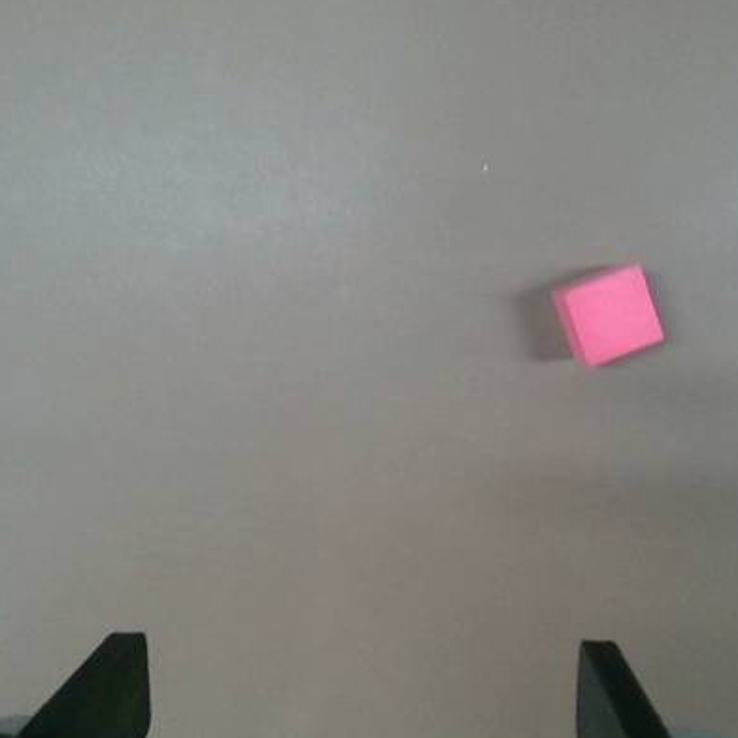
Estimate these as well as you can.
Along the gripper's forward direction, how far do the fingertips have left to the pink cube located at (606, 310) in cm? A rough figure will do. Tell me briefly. Estimated 39 cm.
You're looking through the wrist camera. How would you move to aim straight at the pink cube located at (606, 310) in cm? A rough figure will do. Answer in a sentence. Shift 16 cm right and 10 cm up.
